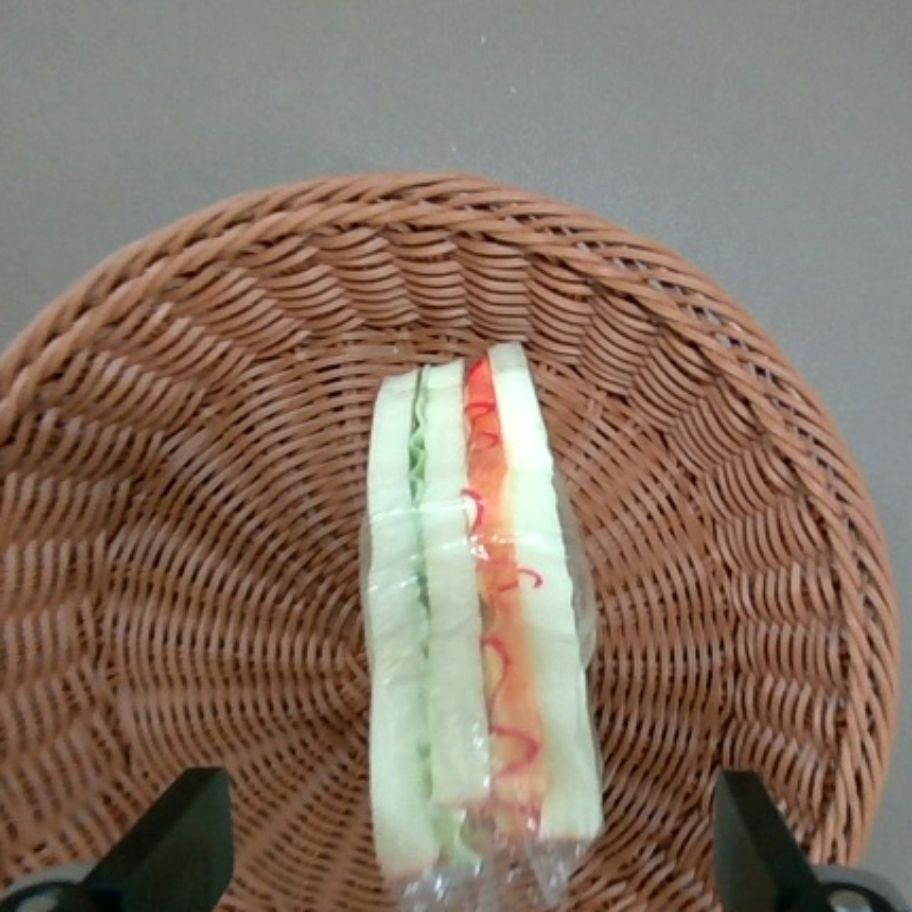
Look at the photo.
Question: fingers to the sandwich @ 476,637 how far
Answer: Around 34 millimeters, I'd say.

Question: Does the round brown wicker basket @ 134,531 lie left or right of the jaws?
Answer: For the round brown wicker basket @ 134,531, it's left.

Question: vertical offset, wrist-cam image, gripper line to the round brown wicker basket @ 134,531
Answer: 29 millimeters up in the wrist view.

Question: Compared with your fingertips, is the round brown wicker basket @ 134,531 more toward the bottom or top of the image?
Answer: The round brown wicker basket @ 134,531 is closer to the top edge than the fingertips.

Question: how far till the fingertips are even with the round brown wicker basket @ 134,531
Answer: Looks like 120 millimeters.

